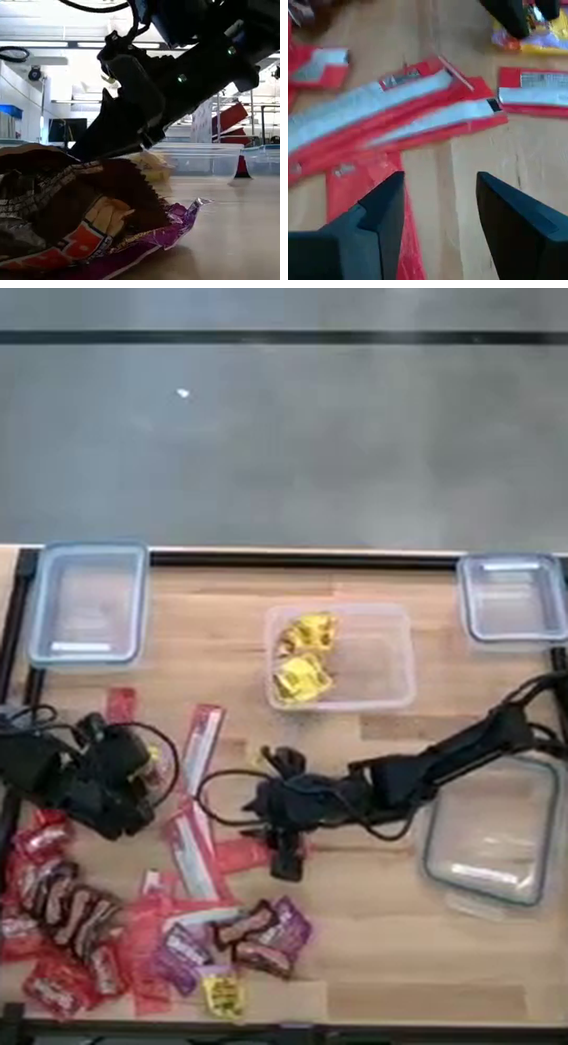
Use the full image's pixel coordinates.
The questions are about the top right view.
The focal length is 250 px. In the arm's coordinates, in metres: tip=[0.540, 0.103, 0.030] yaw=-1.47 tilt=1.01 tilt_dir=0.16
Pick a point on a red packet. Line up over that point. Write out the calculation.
Red packet: at (368, 117)
Where the gripper would land: (446, 214)
Offset right in the image: about -0.050 m
Offset up in the image: about 0.068 m
Image right, in the arm's axes = (cos(yaw), sin(yaw)) = (cos(-1.47), sin(-1.47)) = (0.101, -0.995)
Image up, in the arm's axes = (-sin(yaw), cos(yaw)) = (0.995, 0.101)
Move = offset right * image right + offset up * image up = -0.050 * (0.101, -0.995) + 0.068 * (0.995, 0.101) = (0.063, 0.057) m
Target = tip + move = (0.540, 0.103) + (0.063, 0.057) = (0.603, 0.160) m
Distance to move = sqrt(0.063^2 + 0.057^2) = 0.085 m
Lined up already (within 0.02 m)? 0.085 >= 0.02, so no
